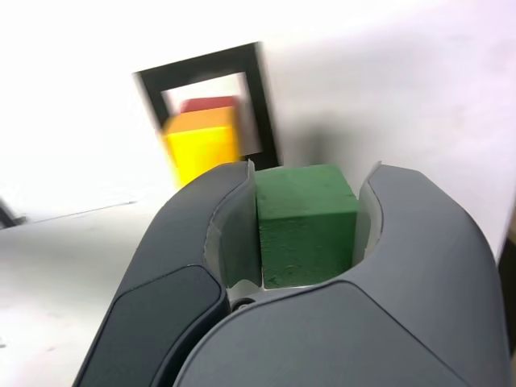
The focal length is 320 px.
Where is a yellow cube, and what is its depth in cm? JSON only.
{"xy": [201, 141], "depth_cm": 18.7}
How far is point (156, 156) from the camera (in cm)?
27.8
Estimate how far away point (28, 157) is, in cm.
27.3
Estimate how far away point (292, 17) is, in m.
0.23
